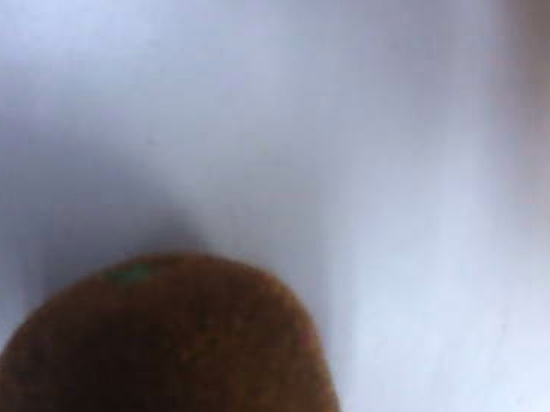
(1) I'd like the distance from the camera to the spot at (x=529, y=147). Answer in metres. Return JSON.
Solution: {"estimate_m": 0.138}
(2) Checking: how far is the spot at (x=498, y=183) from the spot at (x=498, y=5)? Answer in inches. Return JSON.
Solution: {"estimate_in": 1.3}
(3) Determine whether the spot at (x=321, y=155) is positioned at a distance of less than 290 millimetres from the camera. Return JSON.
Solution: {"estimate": true}
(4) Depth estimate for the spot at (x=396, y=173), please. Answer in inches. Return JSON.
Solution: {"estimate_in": 5.3}
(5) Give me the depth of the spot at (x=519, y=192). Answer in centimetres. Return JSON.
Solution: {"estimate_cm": 14.0}
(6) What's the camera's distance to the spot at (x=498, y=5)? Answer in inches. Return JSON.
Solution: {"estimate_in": 5.1}
